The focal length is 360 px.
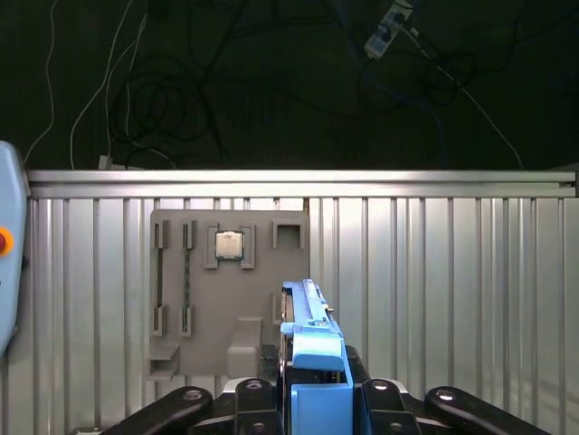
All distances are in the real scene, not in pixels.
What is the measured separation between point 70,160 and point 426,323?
1326mm

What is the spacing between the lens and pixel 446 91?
4.376 feet

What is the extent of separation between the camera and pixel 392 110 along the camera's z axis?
4.356 ft

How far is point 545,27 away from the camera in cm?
134.6

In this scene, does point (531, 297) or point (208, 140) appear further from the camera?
point (208, 140)

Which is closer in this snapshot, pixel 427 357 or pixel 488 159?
pixel 427 357

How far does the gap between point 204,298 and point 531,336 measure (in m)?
0.45

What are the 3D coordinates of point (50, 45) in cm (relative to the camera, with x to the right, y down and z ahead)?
(-87.6, -64.5, 129.4)

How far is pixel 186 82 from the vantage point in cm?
129.9

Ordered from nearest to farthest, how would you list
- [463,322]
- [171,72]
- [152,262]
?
[152,262] < [463,322] < [171,72]

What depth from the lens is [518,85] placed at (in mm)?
1346

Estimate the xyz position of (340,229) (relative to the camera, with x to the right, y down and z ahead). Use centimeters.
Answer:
(6.9, 1.0, 48.2)

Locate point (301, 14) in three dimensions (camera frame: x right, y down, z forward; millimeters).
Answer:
(44, -758, 1299)

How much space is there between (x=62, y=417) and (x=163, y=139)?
1.02 m

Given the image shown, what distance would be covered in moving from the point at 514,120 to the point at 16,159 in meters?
1.53

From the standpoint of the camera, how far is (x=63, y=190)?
46.7 cm

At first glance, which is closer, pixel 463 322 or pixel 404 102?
pixel 463 322

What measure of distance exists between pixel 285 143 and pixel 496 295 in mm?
959

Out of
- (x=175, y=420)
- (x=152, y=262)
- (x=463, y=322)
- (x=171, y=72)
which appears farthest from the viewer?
(x=171, y=72)

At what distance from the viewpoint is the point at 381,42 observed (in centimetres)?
131.4

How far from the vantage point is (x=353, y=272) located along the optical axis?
0.48 metres

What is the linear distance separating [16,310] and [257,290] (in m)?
0.32

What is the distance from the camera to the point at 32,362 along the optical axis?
1.526 feet
